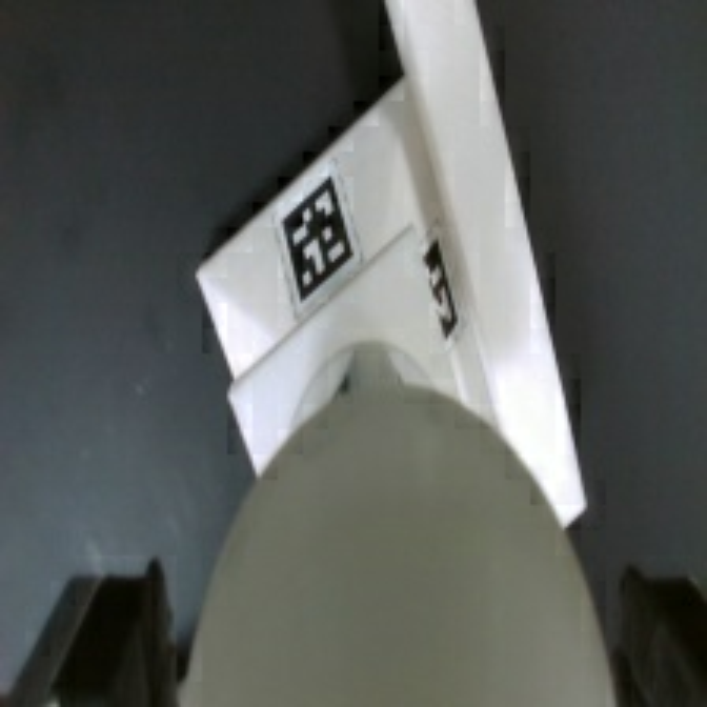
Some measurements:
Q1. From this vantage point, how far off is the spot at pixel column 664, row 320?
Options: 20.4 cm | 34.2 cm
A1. 20.4 cm

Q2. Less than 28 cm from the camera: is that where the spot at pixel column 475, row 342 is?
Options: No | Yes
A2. Yes

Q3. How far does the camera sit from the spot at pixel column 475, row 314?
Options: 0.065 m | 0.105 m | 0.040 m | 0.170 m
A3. 0.170 m

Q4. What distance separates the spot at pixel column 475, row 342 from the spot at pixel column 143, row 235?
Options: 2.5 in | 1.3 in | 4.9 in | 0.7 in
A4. 4.9 in

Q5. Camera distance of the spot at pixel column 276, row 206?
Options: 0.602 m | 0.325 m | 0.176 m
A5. 0.176 m

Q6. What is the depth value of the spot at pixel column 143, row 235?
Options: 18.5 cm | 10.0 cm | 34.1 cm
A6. 18.5 cm

